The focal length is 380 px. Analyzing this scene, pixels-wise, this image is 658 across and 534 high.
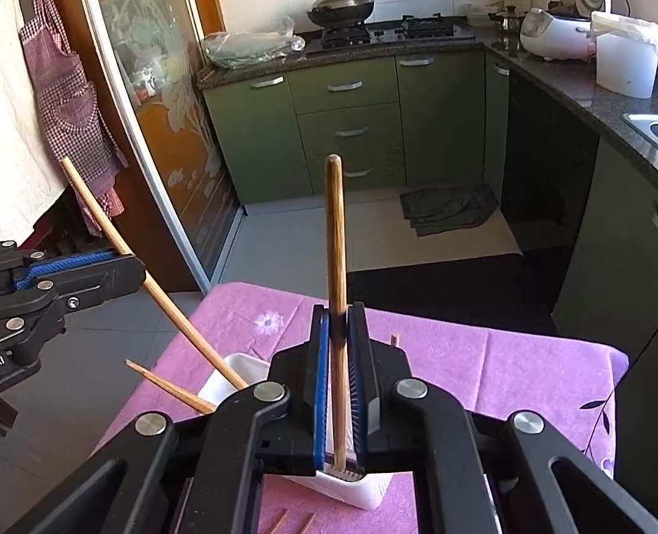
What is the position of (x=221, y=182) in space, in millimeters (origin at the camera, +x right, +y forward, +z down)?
(-536, 1785, -411)

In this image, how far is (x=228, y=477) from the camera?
0.06 m

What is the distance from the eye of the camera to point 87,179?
1096 millimetres

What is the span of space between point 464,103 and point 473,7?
0.67 metres

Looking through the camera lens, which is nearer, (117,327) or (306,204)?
(117,327)

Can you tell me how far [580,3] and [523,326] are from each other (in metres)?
1.25

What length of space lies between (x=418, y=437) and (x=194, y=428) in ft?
0.16

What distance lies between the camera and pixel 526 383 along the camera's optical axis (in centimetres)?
37.8

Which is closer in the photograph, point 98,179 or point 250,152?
point 98,179

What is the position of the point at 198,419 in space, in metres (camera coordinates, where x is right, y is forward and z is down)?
(-0.030, 0.078, 0.036)

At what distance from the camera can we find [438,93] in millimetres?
1472

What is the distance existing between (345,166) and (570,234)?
112.4 cm

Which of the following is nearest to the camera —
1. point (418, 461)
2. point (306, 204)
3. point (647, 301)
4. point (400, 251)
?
point (418, 461)

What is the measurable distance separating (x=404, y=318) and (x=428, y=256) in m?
1.15

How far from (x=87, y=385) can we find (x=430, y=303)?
4.842ft

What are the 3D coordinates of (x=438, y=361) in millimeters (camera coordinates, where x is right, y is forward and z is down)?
(130, 429, 115)

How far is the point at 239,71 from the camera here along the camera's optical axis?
57.67 inches

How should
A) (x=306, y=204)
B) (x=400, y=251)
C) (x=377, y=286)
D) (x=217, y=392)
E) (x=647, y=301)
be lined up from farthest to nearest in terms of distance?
1. (x=306, y=204)
2. (x=400, y=251)
3. (x=377, y=286)
4. (x=647, y=301)
5. (x=217, y=392)

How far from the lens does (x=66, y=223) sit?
1.65m

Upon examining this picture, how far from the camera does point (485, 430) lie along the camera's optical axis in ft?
0.24

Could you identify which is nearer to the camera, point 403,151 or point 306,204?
point 403,151

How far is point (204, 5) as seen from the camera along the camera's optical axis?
151.9 centimetres

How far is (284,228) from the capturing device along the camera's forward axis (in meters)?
1.89
